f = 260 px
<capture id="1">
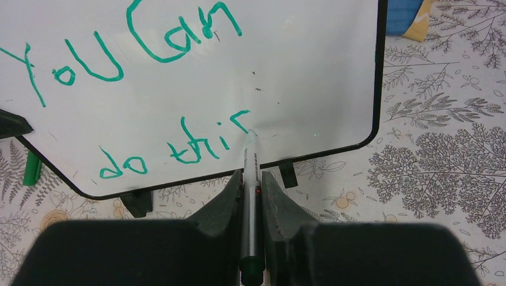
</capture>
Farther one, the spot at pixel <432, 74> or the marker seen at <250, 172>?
the spot at pixel <432, 74>
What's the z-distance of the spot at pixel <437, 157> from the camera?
25.2 cm
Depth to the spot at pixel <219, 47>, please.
17.7 cm
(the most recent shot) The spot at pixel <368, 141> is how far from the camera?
23.9 cm
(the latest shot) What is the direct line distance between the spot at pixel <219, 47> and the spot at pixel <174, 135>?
8.8 cm
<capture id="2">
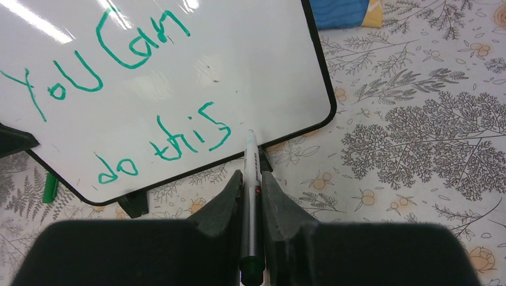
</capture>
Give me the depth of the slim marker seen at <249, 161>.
16.4 cm
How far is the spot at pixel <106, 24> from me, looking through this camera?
19.9 cm
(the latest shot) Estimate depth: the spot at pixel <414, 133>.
25.1 cm
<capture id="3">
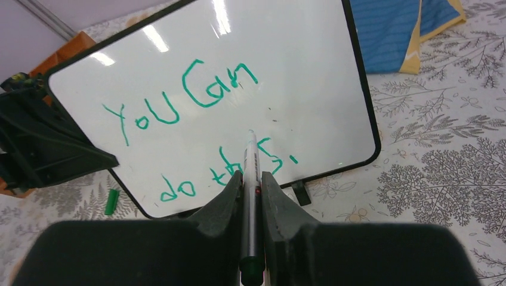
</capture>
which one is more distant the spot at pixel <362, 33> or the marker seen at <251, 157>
the spot at pixel <362, 33>
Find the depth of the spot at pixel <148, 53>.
24.2 cm
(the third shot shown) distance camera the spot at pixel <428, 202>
25.8 cm
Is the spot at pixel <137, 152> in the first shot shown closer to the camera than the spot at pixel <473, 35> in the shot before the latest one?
yes
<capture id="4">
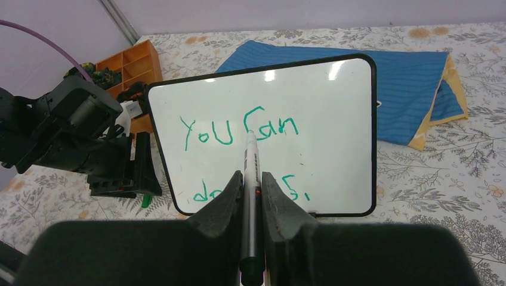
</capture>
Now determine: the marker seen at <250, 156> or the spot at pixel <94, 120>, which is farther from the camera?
the spot at pixel <94, 120>
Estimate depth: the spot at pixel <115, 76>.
68.0 cm
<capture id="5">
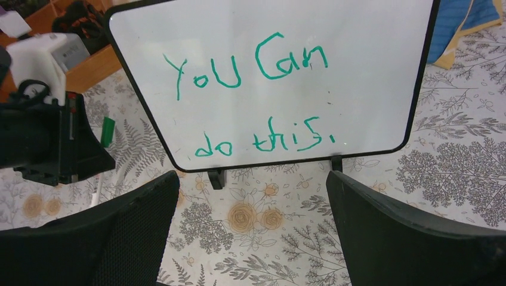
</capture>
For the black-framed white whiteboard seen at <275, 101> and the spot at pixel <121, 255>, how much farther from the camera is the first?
19.5 cm
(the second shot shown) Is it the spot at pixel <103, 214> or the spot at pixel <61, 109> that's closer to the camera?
the spot at pixel <61, 109>
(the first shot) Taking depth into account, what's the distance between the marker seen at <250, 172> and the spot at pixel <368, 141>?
14.4 cm
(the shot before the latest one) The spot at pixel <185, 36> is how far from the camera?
81.5 cm
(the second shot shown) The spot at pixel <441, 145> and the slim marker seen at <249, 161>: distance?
19.6 cm
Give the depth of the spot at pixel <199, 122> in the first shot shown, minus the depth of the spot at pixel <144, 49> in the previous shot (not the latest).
-54.1 cm
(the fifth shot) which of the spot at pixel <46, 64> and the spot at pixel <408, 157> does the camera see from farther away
the spot at pixel <408, 157>
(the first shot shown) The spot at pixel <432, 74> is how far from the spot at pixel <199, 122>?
25.0 cm
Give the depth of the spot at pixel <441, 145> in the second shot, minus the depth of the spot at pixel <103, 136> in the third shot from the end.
-4.7 cm
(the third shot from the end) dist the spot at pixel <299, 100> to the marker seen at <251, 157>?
10.3 cm
